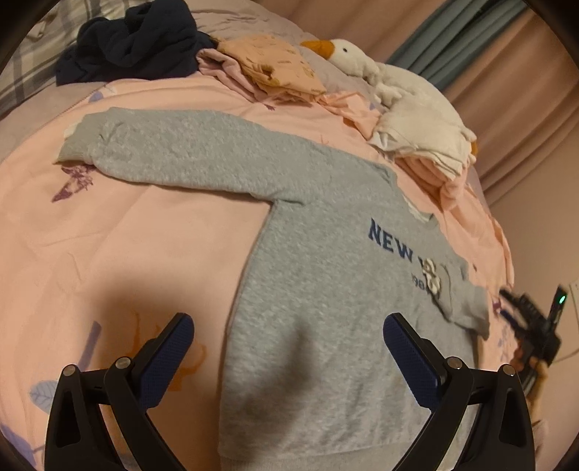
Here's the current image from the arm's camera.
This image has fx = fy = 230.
nearer to lens (point (306, 403) / point (119, 181)):
point (306, 403)
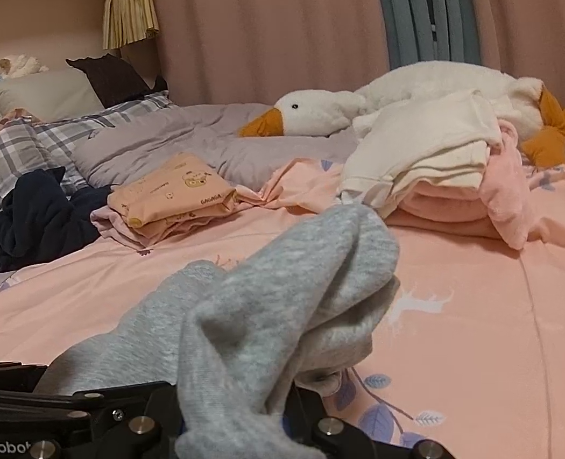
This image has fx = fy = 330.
nearer to lens (point (310, 103) / point (212, 183)):
point (212, 183)
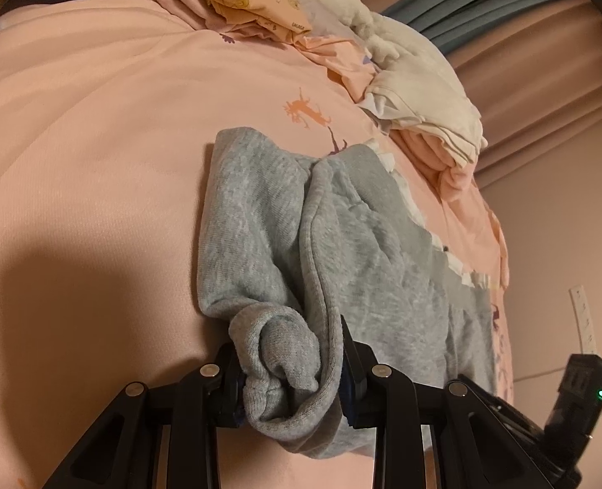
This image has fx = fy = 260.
nearer to lens (point (430, 99) / point (465, 404)):
point (465, 404)
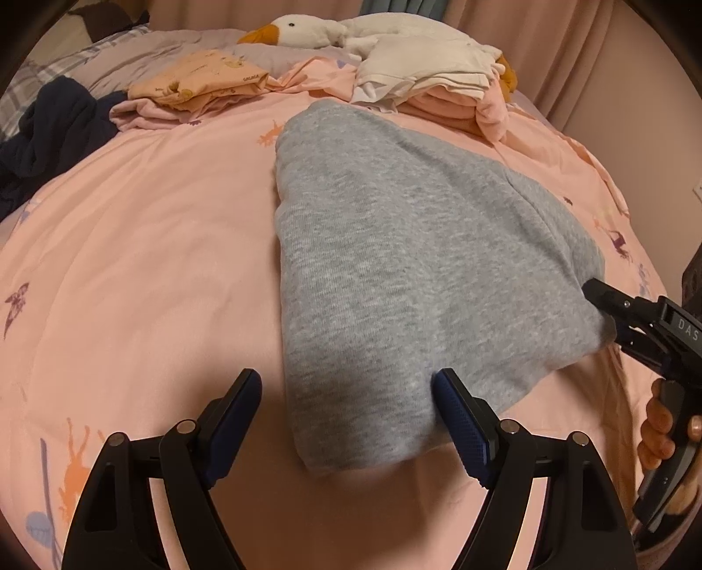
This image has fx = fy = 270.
nearer to lens (point (195, 264) / point (143, 402)):
point (143, 402)
